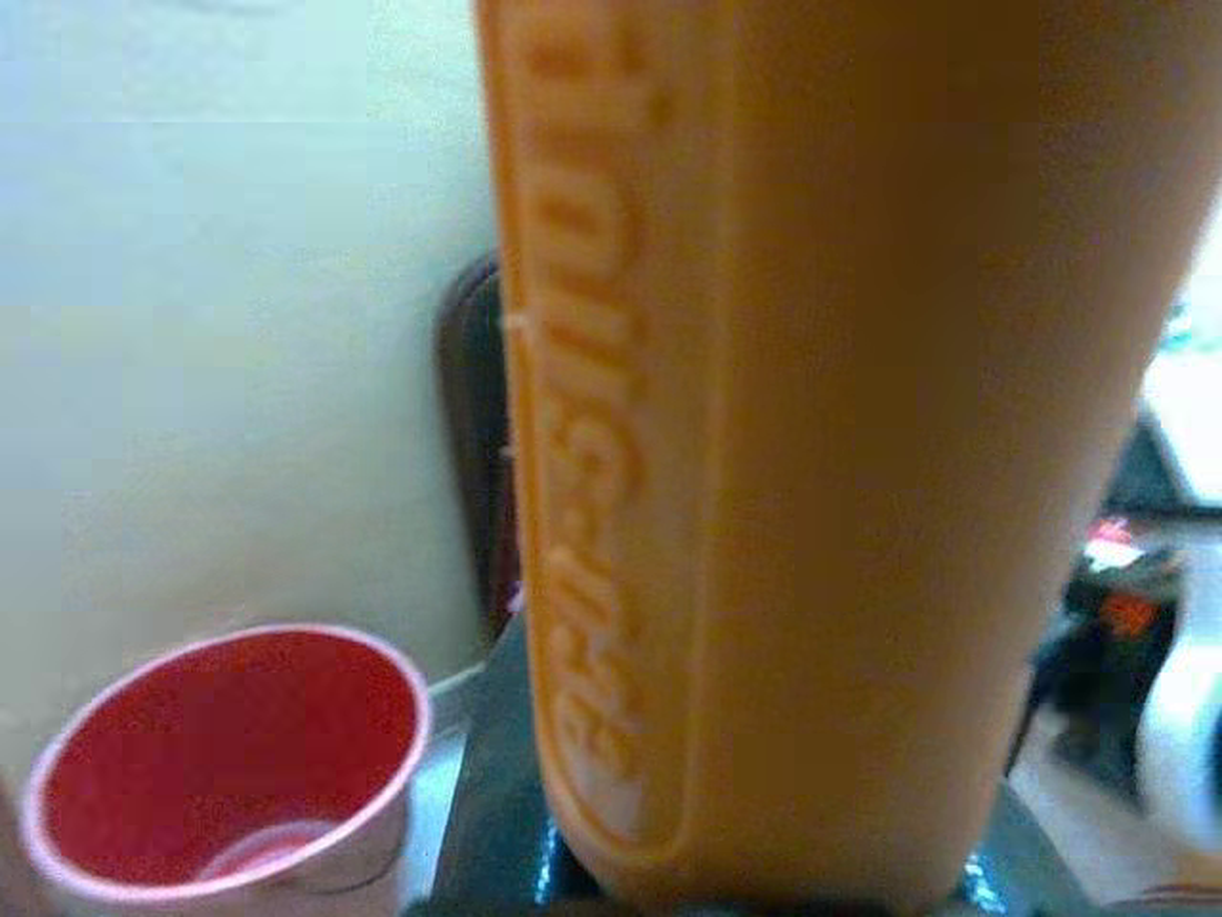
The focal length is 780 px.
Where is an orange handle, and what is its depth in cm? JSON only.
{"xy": [802, 440], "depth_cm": 4.6}
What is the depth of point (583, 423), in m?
0.053
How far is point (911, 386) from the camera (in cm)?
4.4
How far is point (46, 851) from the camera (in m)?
0.579
